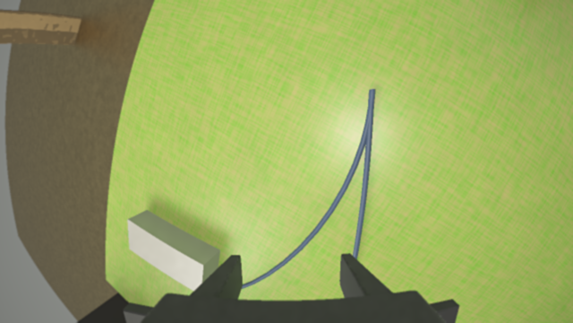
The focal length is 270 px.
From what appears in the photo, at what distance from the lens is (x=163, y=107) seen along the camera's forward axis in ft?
1.04

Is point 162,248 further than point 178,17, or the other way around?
point 162,248

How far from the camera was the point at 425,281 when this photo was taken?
0.25m

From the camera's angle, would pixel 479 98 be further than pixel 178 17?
No

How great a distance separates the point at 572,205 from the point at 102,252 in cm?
274.3

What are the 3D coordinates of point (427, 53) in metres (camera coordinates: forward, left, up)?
(0.210, -0.126, 0.097)

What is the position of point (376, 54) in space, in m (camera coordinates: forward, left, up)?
(0.226, -0.081, 0.097)

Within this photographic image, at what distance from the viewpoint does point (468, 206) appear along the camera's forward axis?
0.22m

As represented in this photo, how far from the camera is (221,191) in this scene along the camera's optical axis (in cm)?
31.2

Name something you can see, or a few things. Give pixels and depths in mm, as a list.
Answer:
- block [172, 249]: 311 mm

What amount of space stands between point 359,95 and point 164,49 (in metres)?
0.24

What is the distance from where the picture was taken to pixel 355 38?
228 mm

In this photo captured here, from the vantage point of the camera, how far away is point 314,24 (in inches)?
9.34

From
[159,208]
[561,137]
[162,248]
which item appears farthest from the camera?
[159,208]

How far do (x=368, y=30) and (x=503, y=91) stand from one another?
0.462ft

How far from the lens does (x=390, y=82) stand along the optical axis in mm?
227

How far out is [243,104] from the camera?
0.28 m

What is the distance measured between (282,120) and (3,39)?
212.4cm
